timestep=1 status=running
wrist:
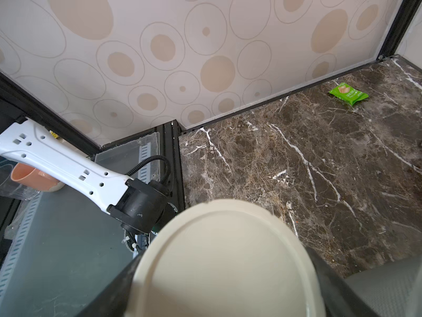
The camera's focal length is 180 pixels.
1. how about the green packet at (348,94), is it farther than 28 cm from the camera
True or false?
true
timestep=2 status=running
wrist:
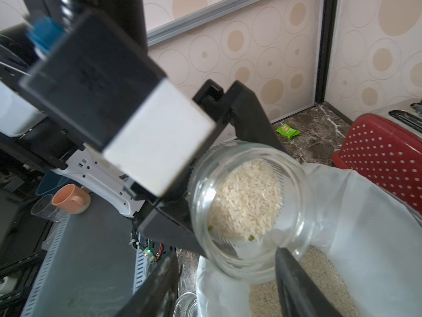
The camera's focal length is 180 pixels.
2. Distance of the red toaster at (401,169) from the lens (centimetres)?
33.4
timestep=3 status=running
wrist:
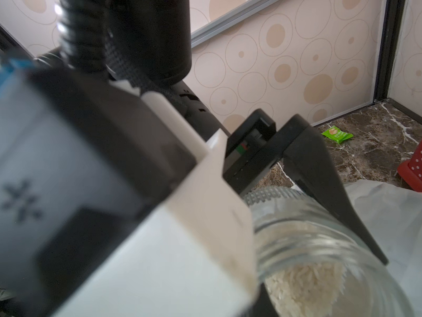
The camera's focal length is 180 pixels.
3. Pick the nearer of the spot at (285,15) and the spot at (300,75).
spot at (285,15)
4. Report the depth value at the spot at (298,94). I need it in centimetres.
63.6
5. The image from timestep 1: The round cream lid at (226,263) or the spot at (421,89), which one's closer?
round cream lid at (226,263)
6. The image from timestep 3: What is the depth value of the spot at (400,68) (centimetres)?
51.7
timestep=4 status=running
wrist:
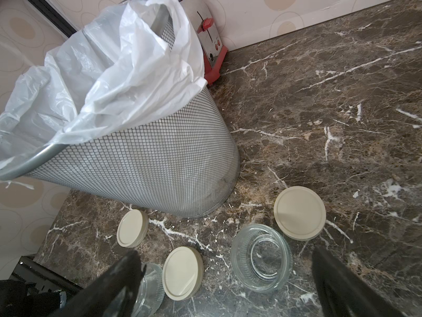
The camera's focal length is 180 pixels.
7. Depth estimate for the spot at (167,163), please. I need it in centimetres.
23.4
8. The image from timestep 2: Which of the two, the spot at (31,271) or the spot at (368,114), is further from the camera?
spot at (31,271)
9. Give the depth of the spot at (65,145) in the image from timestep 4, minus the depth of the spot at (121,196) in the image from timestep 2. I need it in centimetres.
-33.1
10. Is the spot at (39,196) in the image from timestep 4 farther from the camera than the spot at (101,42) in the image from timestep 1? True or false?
true
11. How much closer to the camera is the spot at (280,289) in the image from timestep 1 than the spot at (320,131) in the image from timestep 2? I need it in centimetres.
56.8
